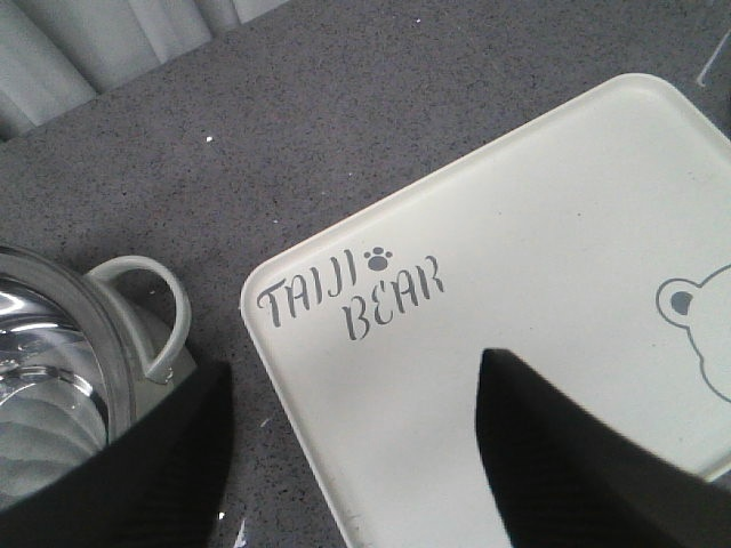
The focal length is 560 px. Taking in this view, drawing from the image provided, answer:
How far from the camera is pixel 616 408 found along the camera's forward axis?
36.5 centimetres

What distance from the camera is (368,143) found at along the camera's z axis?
47.4 cm

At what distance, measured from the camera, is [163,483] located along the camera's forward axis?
0.08m

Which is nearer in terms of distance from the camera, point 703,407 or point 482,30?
point 703,407

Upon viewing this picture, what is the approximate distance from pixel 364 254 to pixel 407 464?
15.1cm

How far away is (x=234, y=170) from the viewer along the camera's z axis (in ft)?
1.57

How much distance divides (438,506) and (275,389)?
0.13 m

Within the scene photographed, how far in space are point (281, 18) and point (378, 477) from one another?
1.384ft

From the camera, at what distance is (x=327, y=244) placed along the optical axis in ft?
1.42

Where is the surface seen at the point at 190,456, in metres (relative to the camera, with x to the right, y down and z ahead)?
(-0.026, 0.033, 0.090)

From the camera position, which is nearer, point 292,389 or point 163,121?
point 292,389

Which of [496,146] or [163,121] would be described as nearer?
[496,146]

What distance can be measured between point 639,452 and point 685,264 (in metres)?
0.37

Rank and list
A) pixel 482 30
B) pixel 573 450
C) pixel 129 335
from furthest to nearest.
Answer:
pixel 482 30
pixel 129 335
pixel 573 450

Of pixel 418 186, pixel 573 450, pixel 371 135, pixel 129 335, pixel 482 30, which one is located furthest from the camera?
pixel 482 30

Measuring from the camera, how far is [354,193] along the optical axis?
1.494 feet

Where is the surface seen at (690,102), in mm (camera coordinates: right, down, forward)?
(261, -113, 438)

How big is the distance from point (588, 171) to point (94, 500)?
0.43 m

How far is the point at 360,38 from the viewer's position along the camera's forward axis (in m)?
0.53

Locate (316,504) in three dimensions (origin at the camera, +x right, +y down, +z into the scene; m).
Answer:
(-0.023, 0.165, 0.364)

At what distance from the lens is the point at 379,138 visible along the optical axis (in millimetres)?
475

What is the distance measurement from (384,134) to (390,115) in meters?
0.02

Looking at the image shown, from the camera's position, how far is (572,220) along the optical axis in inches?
16.53
